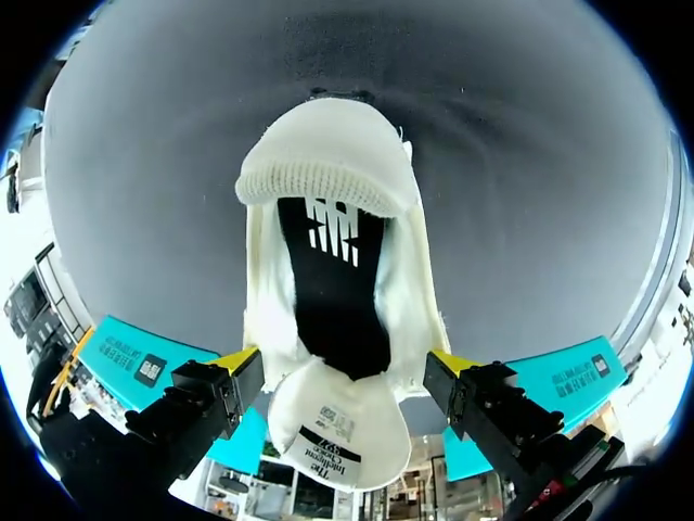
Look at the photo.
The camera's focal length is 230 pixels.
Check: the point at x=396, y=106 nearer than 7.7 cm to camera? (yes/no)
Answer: no
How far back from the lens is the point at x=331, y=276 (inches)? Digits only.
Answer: 5.9
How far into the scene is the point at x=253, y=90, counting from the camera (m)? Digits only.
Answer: 0.121
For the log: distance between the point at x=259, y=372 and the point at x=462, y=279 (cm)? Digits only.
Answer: 18.0
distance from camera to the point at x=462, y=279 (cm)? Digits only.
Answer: 19.1
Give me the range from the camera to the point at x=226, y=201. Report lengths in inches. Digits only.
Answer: 6.6
